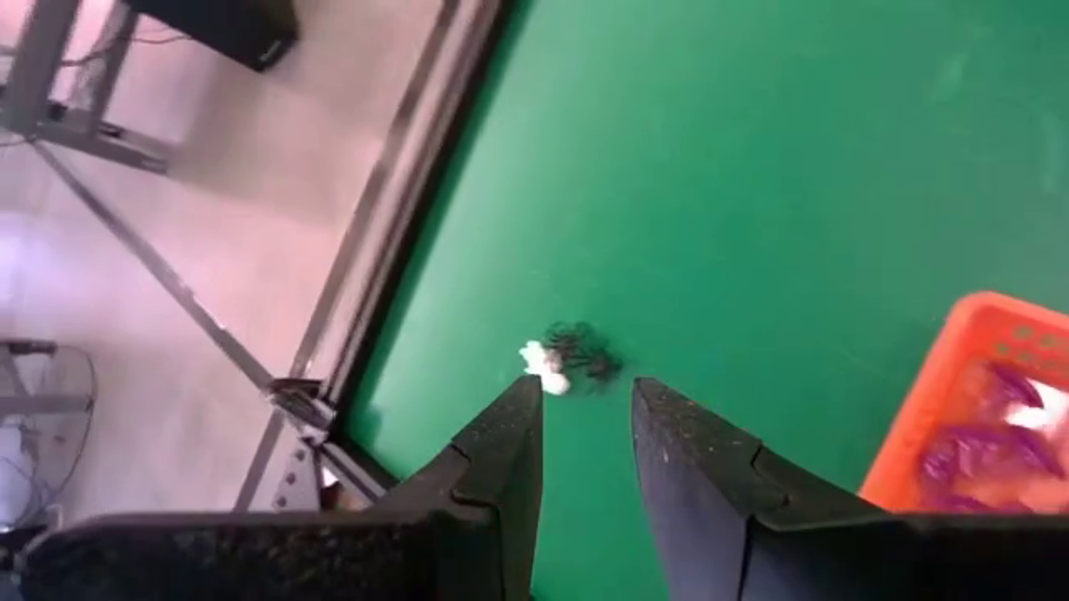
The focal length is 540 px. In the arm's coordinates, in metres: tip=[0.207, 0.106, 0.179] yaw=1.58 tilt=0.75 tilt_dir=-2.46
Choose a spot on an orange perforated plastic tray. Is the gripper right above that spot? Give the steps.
Orange perforated plastic tray: at (1004, 331)
Going straight down, the gripper lands at: (751, 412)
Offset right in the image ≈ 0.095 m
Offset up in the image ≈ 0.026 m
Image right, in the arm's axes = (cos(yaw), sin(yaw)) = (cos(1.58), sin(1.58)) = (-0.009, 1.000)
Image up, in the arm's axes = (-sin(yaw), cos(yaw)) = (-1.000, -0.009)
Move = offset right × image right + offset up × image up = 0.095 × (-0.009, 1.000) + 0.026 × (-1.000, -0.009) = (-0.027, 0.095) m
Goal = tip + move = (0.207, 0.106) + (-0.027, 0.095) = (0.180, 0.201) m
Distance to move = √((-0.027)² + 0.095²) = 0.099 m
Lined up (within 0.02 m)? 0.099 ≥ 0.02, so no
